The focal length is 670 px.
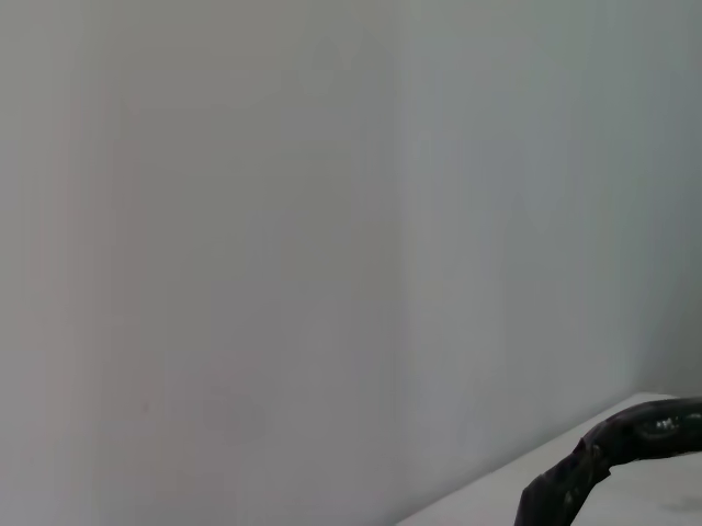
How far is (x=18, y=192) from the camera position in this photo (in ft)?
1.16

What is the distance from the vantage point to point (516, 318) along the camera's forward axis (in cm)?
68.3

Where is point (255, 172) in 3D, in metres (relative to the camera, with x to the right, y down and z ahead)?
(-0.060, -0.063, 0.451)

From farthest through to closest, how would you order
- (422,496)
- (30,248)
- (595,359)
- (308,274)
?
(595,359) > (422,496) > (308,274) > (30,248)

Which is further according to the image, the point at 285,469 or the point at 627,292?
the point at 627,292

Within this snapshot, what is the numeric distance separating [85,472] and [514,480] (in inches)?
16.34

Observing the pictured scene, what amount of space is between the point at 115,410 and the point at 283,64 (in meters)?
0.25

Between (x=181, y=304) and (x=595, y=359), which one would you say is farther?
(x=595, y=359)

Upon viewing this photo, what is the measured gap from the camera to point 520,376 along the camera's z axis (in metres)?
0.70

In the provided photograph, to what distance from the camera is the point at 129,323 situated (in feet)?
1.33

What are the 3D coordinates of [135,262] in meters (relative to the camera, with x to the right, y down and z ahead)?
(-0.125, -0.002, 0.403)

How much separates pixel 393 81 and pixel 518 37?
17.0cm

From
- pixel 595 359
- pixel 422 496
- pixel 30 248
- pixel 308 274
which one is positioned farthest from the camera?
pixel 595 359

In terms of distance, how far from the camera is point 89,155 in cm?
37.6

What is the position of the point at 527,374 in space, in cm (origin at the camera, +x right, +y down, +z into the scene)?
(19.4, 11.5, 71.1)

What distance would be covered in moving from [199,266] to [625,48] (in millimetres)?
579

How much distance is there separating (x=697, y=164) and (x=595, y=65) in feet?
1.02

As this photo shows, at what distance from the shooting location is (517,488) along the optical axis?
635mm

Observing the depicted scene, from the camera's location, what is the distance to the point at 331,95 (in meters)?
0.49

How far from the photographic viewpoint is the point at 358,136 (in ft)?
1.67

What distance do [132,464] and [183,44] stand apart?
26.0 cm

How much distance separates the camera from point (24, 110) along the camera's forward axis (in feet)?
1.13

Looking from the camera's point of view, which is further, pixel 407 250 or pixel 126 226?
pixel 407 250
